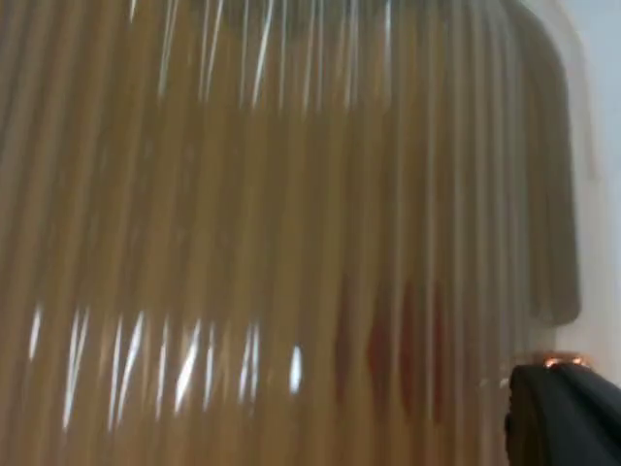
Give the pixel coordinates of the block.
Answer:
(388, 340)

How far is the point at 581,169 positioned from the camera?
0.299 metres

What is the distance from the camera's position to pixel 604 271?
28.2 cm

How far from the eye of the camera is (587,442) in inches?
3.58

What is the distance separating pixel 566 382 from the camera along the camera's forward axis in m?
0.108

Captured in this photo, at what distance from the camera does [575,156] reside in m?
0.302

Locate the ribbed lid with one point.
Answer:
[244,194]

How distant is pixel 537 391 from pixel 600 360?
0.627 ft

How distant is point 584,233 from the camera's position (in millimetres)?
289

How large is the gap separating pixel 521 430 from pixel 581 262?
0.674 feet

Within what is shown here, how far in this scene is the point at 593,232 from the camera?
0.945 feet

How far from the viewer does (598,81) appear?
0.307 meters

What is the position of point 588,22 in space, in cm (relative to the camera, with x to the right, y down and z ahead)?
(14.5, -11.7, 31.8)

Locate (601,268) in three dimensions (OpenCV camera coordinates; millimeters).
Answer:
(135, 12, 283)
